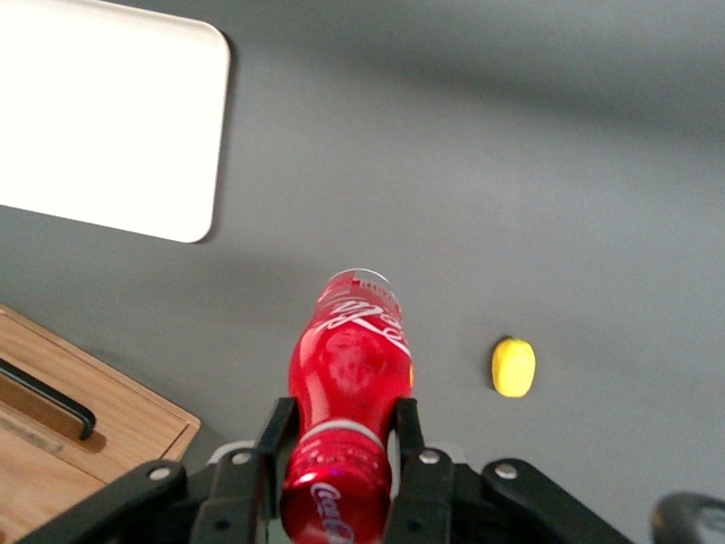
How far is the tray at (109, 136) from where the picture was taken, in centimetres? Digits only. 54.9
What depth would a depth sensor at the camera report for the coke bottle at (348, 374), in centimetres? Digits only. 14.5
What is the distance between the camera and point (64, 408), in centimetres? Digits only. 51.4
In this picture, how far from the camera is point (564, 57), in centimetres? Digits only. 51.1
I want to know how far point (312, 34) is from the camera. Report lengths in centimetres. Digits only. 51.4
